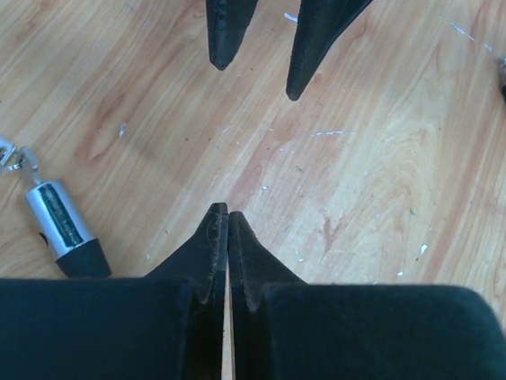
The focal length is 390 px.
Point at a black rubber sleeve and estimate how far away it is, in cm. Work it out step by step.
Pixel: (81, 263)
Edge pixels: (67, 275), (104, 256)
Apparent size = √((104 - 67)² + (275 - 256)²) = 42 px
Real size ≈ 2.1 cm
Depth = focal length · real size / apparent size = 390 · 2.1 / 42 = 19.5 cm
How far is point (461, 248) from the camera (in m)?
0.274
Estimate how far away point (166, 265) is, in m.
0.089
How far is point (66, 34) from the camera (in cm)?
25.4
